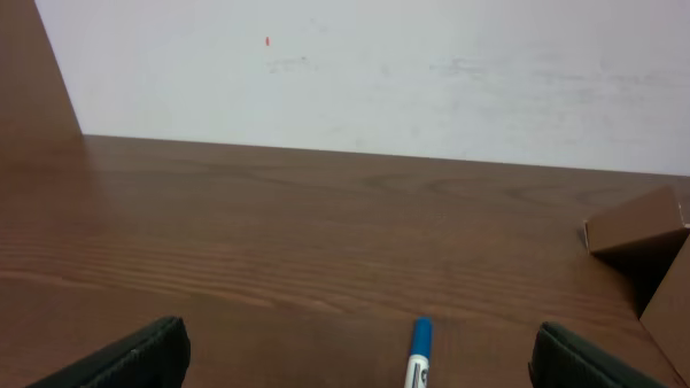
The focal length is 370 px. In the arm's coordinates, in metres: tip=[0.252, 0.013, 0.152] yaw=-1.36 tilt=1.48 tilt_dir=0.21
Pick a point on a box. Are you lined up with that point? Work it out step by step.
Box: pixel (666, 251)
Where the gripper would land, going straight down: below the image
Gap right in the image ~ 0.277 m
Gap up in the image ~ 0.197 m
Image right, in the arm's axes = (cos(yaw), sin(yaw)) = (cos(-1.36), sin(-1.36)) = (0.209, -0.978)
Image up, in the arm's axes = (-sin(yaw), cos(yaw)) = (0.978, 0.209)
Move = gap right * image right + gap up * image up = 0.277 * (0.209, -0.978) + 0.197 * (0.978, 0.209) = (0.251, -0.230) m
Target = tip + move = (0.252, 0.013) + (0.251, -0.230) = (0.503, -0.217) m
Length of the move = sqrt(0.251**2 + (-0.230)**2) = 0.340 m
Lined up (within 0.02 m)? 0.340 >= 0.02, so no
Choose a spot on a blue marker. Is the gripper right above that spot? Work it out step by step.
Blue marker: pixel (418, 363)
Where the gripper would land, going straight down: below the image
Gap right in the image ~ 0.049 m
Gap up in the image ~ 0.107 m
Image right, in the arm's axes = (cos(yaw), sin(yaw)) = (cos(-1.36), sin(-1.36)) = (0.209, -0.978)
Image up, in the arm's axes = (-sin(yaw), cos(yaw)) = (0.978, 0.209)
Move = gap right * image right + gap up * image up = 0.049 * (0.209, -0.978) + 0.107 * (0.978, 0.209) = (0.115, -0.026) m
Target = tip + move = (0.252, 0.013) + (0.115, -0.026) = (0.367, -0.013) m
Length of the move = sqrt(0.115**2 + (-0.026)**2) = 0.118 m
Lined up (within 0.02 m)? 0.118 >= 0.02, so no
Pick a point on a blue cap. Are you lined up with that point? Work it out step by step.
Blue cap: pixel (423, 325)
Where the gripper would land, going straight down: below the image
Gap right in the image ~ 0.058 m
Gap up in the image ~ 0.148 m
Image right, in the arm's axes = (cos(yaw), sin(yaw)) = (cos(-1.36), sin(-1.36)) = (0.209, -0.978)
Image up, in the arm's axes = (-sin(yaw), cos(yaw)) = (0.978, 0.209)
Move = gap right * image right + gap up * image up = 0.058 * (0.209, -0.978) + 0.148 * (0.978, 0.209) = (0.157, -0.026) m
Target = tip + move = (0.252, 0.013) + (0.157, -0.026) = (0.409, -0.013) m
Length of the move = sqrt(0.157**2 + (-0.026)**2) = 0.159 m
Lined up (within 0.02 m)? 0.159 >= 0.02, so no
